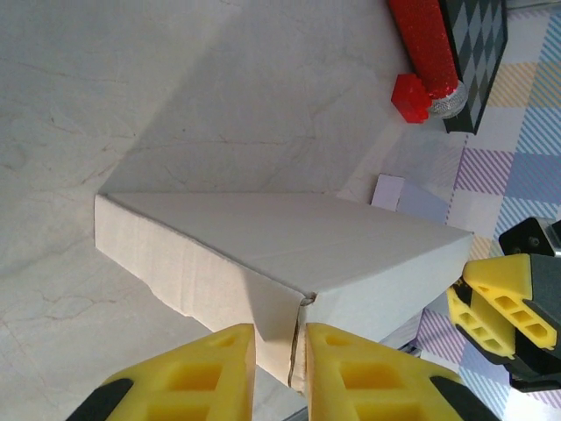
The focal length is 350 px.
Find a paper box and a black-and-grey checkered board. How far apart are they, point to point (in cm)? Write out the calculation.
Paper box: at (277, 262), depth ≈ 10.8 cm
Black-and-grey checkered board: at (476, 22), depth ≈ 42.5 cm
Offset in the image plane ≈ 35.5 cm
Depth offset = 42.5 − 10.8 = 31.7 cm
Straight-line distance = √(offset in the image plane² + depth offset²) = √(35.5² + 31.7²) = 47.6 cm
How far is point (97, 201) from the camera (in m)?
0.165
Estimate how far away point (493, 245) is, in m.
0.675
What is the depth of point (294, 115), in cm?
26.6
